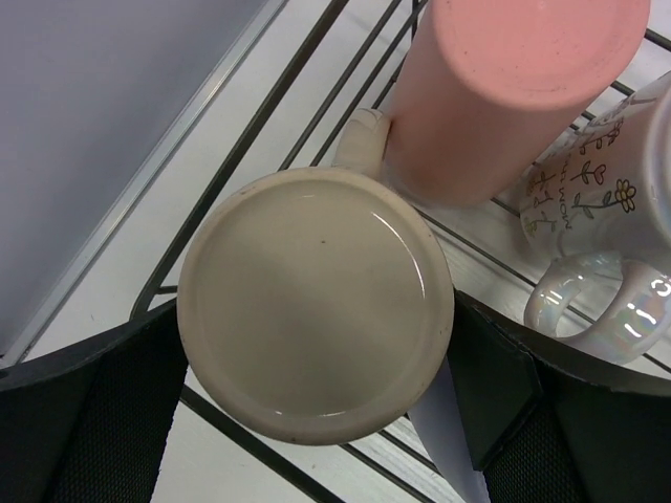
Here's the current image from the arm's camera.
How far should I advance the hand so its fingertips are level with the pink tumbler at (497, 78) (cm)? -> Approximately 3.5 centimetres.
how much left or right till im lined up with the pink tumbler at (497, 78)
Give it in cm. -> It's 5.3 centimetres right.
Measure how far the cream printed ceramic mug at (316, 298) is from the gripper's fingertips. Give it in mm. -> Roughly 42 millimetres.
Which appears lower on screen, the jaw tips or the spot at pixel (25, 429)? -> In the picture, the spot at pixel (25, 429) appears lower than the jaw tips.
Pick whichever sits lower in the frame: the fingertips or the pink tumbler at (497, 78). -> The fingertips are lower in the frame.
